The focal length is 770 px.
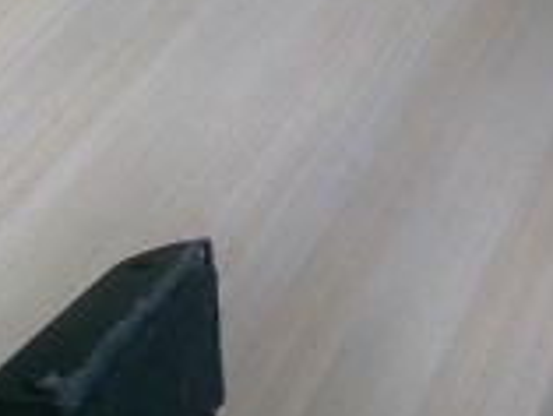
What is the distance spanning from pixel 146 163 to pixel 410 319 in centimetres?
5.9

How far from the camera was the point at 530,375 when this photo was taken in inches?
5.05

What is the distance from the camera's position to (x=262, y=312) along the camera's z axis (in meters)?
0.14

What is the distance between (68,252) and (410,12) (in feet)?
0.29

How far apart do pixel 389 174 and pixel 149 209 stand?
46 mm

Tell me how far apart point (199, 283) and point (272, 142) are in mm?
67

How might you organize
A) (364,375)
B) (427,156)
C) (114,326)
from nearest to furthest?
(114,326) < (364,375) < (427,156)

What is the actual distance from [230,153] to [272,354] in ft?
0.14

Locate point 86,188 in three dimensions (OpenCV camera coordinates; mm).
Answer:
(-34, -3, 154)

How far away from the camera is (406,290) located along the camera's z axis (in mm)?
138

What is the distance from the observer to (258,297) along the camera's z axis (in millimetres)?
140

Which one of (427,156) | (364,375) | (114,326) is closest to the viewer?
(114,326)

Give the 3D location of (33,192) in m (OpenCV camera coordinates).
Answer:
(-0.043, -0.003, 0.154)

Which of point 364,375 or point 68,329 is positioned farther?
point 364,375

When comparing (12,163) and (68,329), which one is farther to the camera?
(12,163)

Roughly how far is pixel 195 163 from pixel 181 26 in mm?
36

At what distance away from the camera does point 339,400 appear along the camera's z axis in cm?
12.9

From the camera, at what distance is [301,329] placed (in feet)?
0.45

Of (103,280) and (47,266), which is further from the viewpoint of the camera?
(47,266)

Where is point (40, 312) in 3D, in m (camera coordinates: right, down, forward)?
(-0.039, 0.018, 0.141)

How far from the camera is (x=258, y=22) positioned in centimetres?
17.3

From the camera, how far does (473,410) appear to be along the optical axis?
0.414ft

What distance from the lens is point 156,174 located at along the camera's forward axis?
154 millimetres
